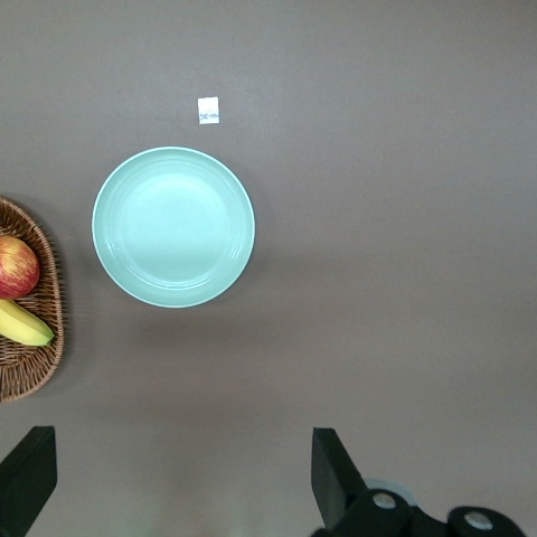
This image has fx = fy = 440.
the pale mint-green plate measured width (centimetres)	19.6
camera-nearest of the red-yellow apple and the brown wicker basket	red-yellow apple
lens-to-pale mint-green plate distance (centimetres)	54.2
